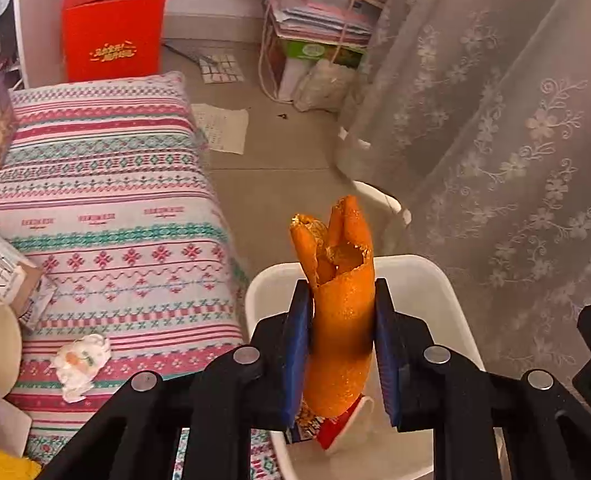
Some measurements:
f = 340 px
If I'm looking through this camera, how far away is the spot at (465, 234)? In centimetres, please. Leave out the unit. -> 48.2
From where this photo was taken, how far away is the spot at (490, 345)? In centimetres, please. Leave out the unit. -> 44.6
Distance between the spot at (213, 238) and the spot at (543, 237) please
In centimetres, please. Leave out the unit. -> 45.2
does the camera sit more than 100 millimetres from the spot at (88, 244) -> Yes.
